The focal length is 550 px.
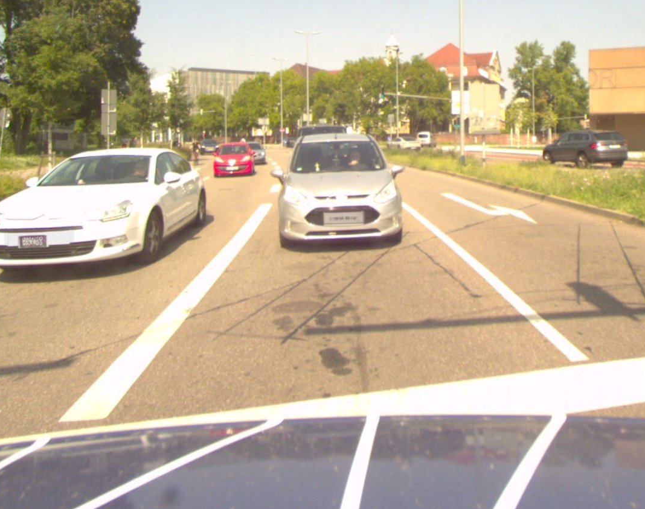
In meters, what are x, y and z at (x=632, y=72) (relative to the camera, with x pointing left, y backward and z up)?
(-22.04, -35.40, 12.67)

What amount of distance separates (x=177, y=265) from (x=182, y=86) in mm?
35168

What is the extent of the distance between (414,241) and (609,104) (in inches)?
1400

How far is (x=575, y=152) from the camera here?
2218 cm

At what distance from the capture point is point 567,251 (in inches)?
285

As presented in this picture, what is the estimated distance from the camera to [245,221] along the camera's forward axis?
11.3 meters

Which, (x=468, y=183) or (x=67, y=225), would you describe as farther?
(x=468, y=183)

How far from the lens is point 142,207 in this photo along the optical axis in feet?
23.5

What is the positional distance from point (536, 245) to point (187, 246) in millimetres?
5319

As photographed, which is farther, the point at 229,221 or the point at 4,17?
the point at 4,17

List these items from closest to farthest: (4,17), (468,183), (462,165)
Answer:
1. (468,183)
2. (462,165)
3. (4,17)

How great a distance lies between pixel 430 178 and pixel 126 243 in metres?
14.0

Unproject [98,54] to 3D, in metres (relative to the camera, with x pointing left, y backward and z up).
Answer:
(16.27, -39.89, 14.68)

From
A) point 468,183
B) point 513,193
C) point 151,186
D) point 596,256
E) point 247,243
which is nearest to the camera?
point 596,256

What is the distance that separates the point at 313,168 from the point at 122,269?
3847 mm

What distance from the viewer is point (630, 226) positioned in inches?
319

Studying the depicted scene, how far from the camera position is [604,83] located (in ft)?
119

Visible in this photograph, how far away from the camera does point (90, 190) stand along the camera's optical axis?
8895mm

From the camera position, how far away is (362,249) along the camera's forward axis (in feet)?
26.4

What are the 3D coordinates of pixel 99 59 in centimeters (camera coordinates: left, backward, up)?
(1617, -3995, 1431)

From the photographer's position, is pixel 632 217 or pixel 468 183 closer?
pixel 632 217

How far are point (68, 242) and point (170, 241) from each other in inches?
69.8

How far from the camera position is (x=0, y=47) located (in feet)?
109
